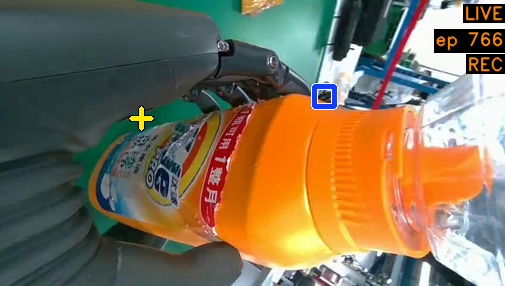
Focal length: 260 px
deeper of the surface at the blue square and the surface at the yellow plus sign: the surface at the blue square
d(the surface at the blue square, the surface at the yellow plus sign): 23 inches
